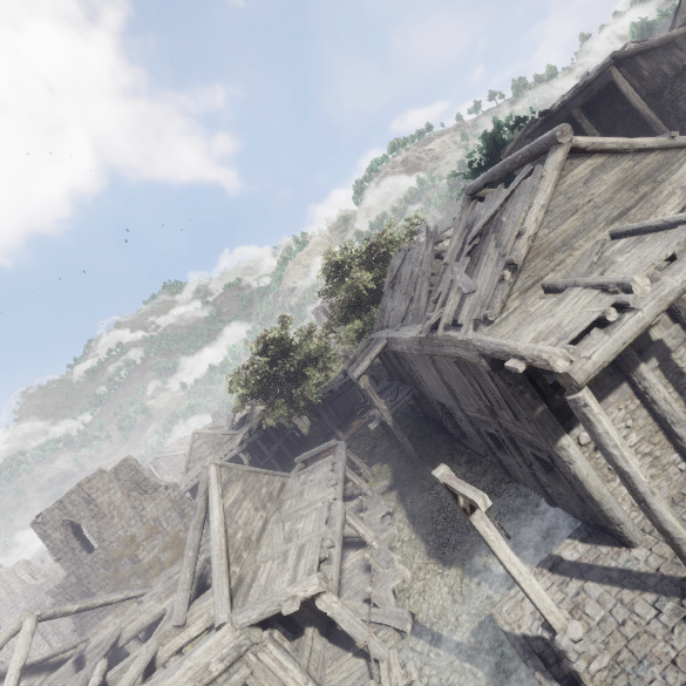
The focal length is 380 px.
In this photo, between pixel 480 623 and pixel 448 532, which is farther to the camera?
pixel 448 532

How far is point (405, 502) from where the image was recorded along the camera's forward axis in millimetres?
17491

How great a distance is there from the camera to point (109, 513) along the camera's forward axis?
25.1 meters

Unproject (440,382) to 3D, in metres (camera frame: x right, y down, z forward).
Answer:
(3.72, 1.51, 14.35)

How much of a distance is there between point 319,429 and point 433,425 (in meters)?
19.9

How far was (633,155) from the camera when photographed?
30.8 feet

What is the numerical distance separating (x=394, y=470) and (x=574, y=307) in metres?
13.7

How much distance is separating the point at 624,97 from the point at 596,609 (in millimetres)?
26719

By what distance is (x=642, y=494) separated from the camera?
264 inches

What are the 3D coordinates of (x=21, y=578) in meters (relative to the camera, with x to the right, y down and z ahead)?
(-37.14, 27.20, 44.58)

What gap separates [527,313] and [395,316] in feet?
35.8

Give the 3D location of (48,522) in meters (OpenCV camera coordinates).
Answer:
(-19.92, 12.12, 25.97)

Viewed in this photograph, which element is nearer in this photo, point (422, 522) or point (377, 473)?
point (422, 522)

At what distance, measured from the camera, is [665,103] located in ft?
67.9

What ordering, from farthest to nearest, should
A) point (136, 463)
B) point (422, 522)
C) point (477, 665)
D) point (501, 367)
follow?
point (136, 463)
point (422, 522)
point (477, 665)
point (501, 367)

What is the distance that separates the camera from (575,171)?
9153mm

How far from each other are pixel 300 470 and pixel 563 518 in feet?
39.4

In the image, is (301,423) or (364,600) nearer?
(364,600)

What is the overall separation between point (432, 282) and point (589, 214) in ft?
45.7

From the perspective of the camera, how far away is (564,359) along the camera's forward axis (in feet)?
22.1

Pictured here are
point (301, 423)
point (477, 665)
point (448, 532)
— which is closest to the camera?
point (477, 665)

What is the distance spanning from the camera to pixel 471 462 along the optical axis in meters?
16.9

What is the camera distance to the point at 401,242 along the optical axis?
2858 cm
